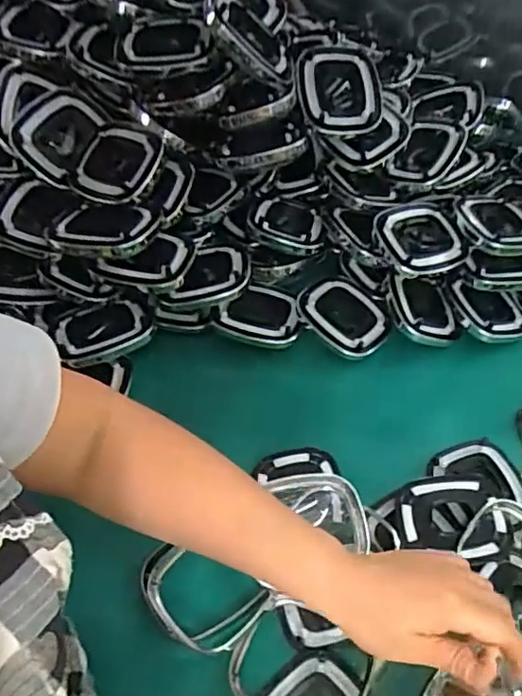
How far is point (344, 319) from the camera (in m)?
0.692
